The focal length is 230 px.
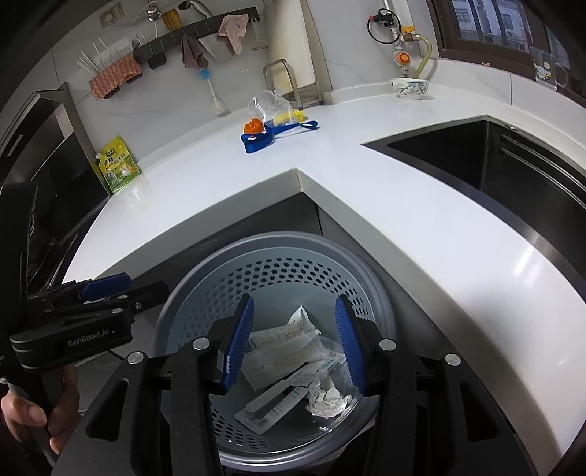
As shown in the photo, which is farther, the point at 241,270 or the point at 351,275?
the point at 241,270

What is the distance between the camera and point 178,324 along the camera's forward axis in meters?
0.254

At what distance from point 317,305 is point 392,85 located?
23.54 inches

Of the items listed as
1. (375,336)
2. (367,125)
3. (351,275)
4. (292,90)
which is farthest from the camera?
(292,90)

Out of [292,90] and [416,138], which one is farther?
[292,90]

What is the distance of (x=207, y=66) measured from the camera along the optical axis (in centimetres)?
48.9

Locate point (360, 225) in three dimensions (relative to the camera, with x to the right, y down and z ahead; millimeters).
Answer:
(54, -20, 177)

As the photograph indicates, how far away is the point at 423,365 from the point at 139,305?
16.7 cm

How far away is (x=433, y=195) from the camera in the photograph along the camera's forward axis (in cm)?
16.3

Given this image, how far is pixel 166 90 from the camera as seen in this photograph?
1.686ft

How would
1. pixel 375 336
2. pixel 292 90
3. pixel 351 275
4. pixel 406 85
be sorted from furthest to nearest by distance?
1. pixel 292 90
2. pixel 406 85
3. pixel 351 275
4. pixel 375 336

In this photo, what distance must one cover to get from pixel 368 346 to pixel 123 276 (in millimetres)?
228

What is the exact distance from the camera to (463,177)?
1.172 feet

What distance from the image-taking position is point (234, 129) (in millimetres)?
584

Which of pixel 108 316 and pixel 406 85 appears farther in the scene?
pixel 406 85

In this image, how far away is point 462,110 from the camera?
35.0 cm

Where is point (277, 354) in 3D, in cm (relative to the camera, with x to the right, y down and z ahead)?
(-2.8, 16.9, 33.6)

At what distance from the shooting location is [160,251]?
250 mm

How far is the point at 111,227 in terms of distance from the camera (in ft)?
1.085

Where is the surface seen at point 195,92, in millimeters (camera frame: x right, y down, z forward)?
(-331, -527, 564)

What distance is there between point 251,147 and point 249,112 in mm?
467

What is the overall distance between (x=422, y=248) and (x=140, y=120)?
2.784 feet

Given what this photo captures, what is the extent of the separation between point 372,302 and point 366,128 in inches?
10.91
